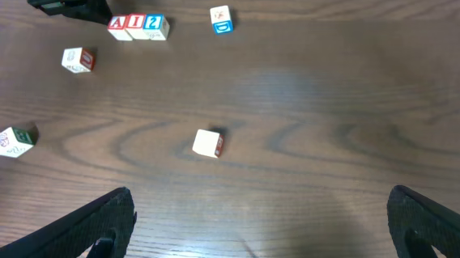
Operator: How far to the left or right of where the gripper is pointing is the cube at 207,145? (in cm)
Robot: Left: 6.7 centimetres.
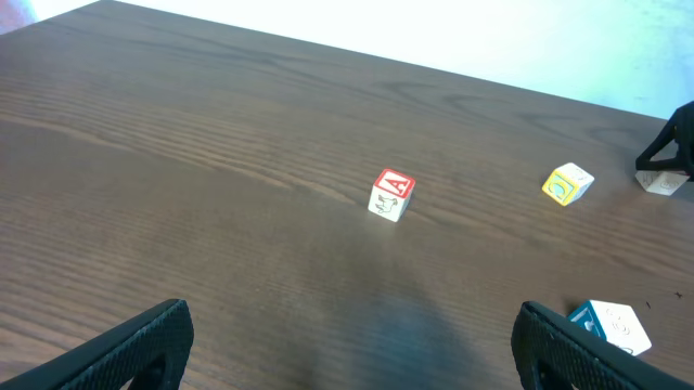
Operator: How far to the left or right of where the gripper is pointing is the cube at 605,319? (in cm)
Robot: Right: 17.8 centimetres.
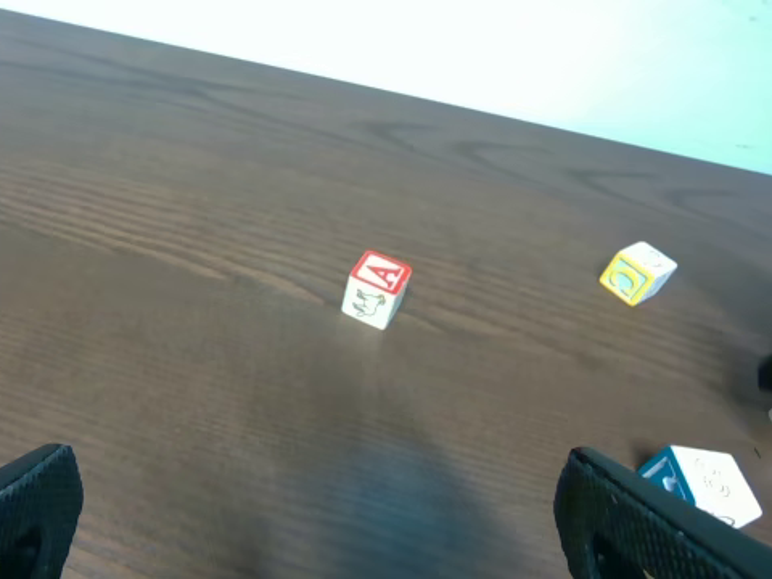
Operator: How far to the left or right of where the gripper is pointing is the cube at 698,475? (in cm)
Robot: Right: 18.1 centimetres.
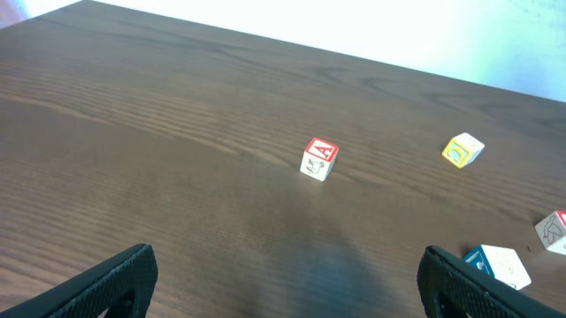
Operator: How far to the left or right of where the gripper is pointing is the cube at 493,260? (in cm)
Robot: Right: 17.8 centimetres.
